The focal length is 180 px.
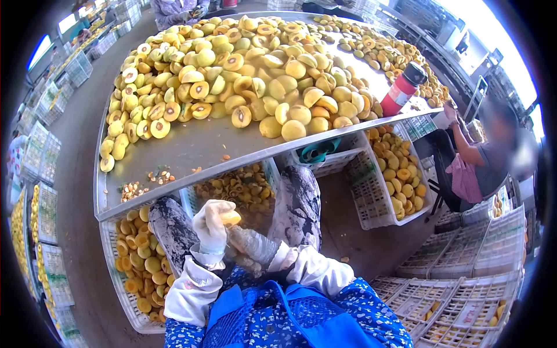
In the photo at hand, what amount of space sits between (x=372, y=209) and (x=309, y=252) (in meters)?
0.55

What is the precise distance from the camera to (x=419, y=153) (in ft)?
2.52

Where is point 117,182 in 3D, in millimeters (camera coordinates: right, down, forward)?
(-511, 9, 399)

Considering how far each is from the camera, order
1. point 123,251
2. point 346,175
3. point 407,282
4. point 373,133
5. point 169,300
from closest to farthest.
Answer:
point 169,300
point 123,251
point 407,282
point 373,133
point 346,175

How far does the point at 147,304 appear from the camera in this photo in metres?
0.45

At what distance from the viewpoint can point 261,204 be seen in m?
0.68

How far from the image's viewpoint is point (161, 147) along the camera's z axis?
1.511 ft

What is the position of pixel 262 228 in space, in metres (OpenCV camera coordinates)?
(-0.055, 0.185, 0.662)

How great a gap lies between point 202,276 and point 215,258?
47mm

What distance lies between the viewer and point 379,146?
2.429 ft

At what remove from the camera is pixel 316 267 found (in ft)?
1.08

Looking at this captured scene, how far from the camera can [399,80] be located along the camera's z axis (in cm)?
43.0

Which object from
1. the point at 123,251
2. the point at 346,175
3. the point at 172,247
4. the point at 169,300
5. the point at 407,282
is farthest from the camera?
the point at 346,175

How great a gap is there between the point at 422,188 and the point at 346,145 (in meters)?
0.45

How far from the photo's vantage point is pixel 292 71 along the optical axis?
1.541 ft

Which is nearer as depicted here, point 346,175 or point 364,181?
point 364,181

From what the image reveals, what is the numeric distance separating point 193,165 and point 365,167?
708mm

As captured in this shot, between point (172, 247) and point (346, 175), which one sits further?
point (346, 175)

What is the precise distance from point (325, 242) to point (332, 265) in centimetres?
46.8

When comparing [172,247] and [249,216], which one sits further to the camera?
[249,216]

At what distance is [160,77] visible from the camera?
44.5 cm

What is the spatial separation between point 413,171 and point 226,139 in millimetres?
809

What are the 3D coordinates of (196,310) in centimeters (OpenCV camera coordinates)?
(-15.4, 25.2, 24.9)
